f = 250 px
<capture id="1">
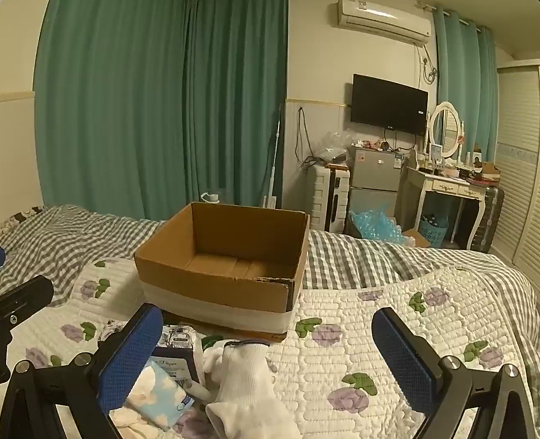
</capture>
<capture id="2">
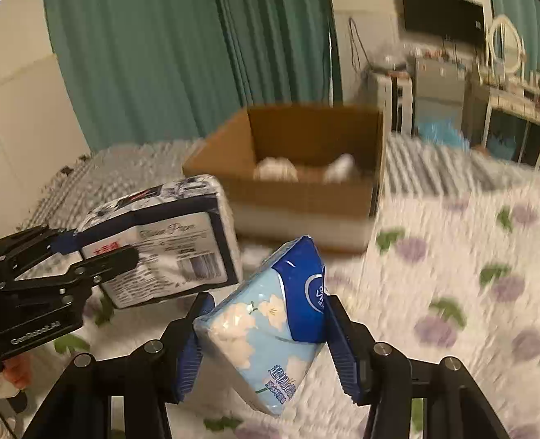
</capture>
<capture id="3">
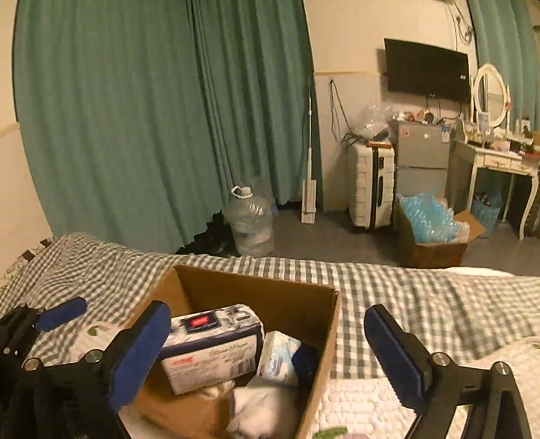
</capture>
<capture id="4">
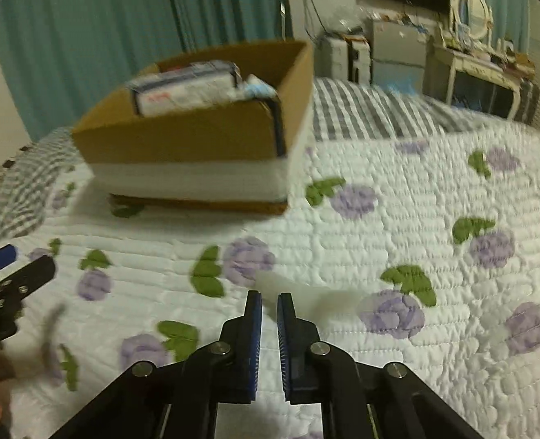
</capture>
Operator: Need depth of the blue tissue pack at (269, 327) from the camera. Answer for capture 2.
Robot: 8.8 cm
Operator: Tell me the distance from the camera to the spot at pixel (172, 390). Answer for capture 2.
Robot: 5.5 cm
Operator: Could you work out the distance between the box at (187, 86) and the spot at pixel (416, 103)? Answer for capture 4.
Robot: 34.6 cm
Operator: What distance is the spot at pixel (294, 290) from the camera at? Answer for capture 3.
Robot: 26.6 cm
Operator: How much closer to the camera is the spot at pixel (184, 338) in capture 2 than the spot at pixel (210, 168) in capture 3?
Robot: 195.2 cm
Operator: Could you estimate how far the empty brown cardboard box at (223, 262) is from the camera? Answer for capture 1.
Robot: 45.9 cm
